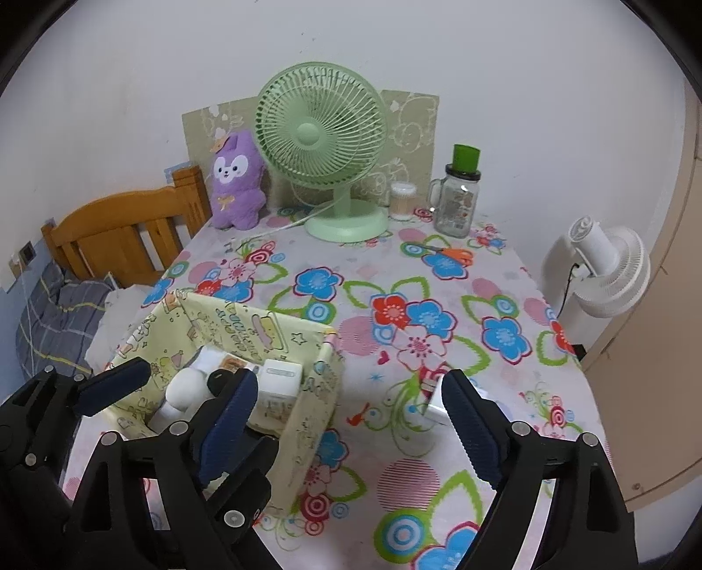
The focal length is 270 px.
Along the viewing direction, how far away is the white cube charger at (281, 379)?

The white cube charger at (281, 379) has a depth from the camera of 23.2 cm.

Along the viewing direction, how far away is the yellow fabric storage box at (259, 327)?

The yellow fabric storage box at (259, 327) has a depth from the camera of 23.9 cm.

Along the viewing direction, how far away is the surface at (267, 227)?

The surface at (267, 227) has a depth from the camera of 55.0 cm.

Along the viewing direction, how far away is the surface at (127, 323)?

The surface at (127, 323) has a depth from the camera of 42.3 cm.

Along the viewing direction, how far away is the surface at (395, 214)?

The surface at (395, 214) has a depth from the camera of 56.3 cm.

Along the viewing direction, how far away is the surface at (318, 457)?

The surface at (318, 457) has a depth from the camera of 22.4 cm.

